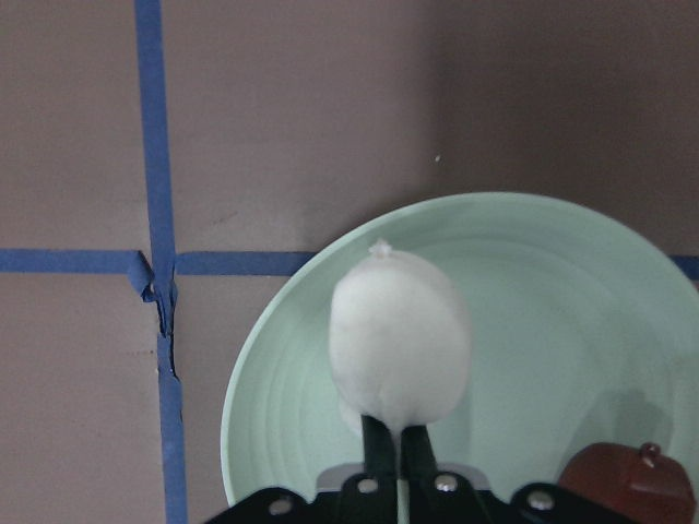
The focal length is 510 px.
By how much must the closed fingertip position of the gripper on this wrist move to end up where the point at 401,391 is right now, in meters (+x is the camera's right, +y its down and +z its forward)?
(0.003, -0.017, 0.002)

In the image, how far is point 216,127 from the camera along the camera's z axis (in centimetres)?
20.1

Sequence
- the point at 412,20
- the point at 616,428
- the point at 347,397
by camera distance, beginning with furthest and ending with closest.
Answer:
the point at 616,428 → the point at 412,20 → the point at 347,397

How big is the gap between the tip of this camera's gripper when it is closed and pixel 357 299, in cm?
4.7

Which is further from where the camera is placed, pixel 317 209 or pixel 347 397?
pixel 317 209

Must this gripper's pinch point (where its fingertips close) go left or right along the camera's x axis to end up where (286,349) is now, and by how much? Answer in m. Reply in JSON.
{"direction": "left", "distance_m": 0.039}

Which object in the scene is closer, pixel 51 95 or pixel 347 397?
pixel 347 397

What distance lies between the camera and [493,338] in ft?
0.69

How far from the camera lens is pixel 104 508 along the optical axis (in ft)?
0.76

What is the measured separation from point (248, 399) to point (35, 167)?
5.01 inches

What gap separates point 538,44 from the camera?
0.634 feet

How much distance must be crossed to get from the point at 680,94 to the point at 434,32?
0.10 metres

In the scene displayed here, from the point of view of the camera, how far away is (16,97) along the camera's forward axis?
20.0 centimetres

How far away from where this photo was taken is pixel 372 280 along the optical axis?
0.17 metres

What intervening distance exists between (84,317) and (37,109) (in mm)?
86

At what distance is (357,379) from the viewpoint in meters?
0.16

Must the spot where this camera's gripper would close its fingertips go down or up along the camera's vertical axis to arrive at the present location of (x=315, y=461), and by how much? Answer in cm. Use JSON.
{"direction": "down", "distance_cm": 2.7}

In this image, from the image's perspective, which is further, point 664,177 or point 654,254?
point 664,177

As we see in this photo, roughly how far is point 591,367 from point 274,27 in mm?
187

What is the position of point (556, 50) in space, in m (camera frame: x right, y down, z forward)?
(0.078, -0.082, 0.194)

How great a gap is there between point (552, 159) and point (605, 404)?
0.11 m

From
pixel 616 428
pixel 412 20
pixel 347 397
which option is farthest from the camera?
pixel 616 428

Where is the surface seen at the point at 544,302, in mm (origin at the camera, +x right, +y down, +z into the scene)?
(78, 16, 207)

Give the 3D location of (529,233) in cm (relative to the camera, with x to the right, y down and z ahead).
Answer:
(6.7, -1.2, 19.2)

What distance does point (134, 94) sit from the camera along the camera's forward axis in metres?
0.20

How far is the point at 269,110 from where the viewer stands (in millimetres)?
199

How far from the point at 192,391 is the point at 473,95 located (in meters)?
0.17
